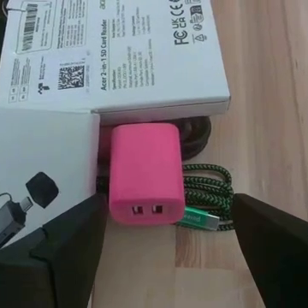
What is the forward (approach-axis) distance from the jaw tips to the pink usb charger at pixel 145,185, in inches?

0.3 inches

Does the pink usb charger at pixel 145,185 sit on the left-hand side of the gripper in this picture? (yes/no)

yes

